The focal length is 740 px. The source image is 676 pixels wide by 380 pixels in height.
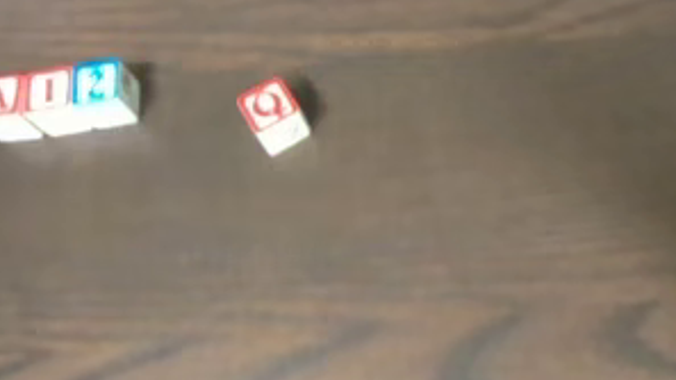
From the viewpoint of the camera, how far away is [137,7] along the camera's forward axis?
1.809ft

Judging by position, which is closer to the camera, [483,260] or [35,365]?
[483,260]

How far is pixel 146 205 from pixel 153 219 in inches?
0.43

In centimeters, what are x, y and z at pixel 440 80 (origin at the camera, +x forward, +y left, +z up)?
(47.7, -6.8, 7.1)

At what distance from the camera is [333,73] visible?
0.496 meters

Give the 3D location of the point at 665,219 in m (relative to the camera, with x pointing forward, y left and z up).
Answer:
(0.410, -0.193, -0.017)

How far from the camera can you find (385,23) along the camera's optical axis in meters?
0.504

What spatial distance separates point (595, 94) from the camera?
17.73 inches

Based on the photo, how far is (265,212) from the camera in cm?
46.8

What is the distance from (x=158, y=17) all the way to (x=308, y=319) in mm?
247

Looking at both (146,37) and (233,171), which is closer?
(233,171)

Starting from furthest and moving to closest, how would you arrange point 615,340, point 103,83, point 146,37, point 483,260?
point 146,37 > point 103,83 > point 483,260 > point 615,340

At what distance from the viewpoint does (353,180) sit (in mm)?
463

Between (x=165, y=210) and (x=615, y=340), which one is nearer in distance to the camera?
(x=615, y=340)

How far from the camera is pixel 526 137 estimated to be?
0.449 meters

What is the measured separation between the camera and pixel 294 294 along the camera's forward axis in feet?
1.452

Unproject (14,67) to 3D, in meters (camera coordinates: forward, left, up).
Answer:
(0.551, 0.216, 0.083)

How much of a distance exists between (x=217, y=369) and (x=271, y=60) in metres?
0.205

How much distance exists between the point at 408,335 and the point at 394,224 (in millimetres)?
68

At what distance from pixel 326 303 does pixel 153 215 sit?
0.127m

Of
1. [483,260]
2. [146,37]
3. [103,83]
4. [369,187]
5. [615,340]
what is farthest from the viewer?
[146,37]

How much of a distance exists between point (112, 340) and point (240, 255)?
87mm

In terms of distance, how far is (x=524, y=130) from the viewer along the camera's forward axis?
1.481 ft
